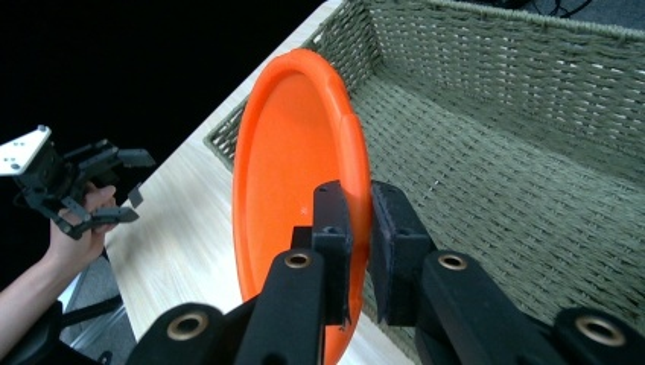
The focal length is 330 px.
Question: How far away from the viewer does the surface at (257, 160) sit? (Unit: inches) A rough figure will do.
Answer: Approx. 8 in

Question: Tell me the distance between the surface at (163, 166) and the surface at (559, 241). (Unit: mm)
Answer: Approx. 579 mm

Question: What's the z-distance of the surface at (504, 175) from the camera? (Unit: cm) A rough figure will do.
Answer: Approx. 32 cm

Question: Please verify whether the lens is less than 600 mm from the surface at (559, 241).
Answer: Yes

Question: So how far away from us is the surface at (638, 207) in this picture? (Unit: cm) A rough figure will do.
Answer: Approx. 27 cm

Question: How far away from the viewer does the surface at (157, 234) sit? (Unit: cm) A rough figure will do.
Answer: Approx. 51 cm

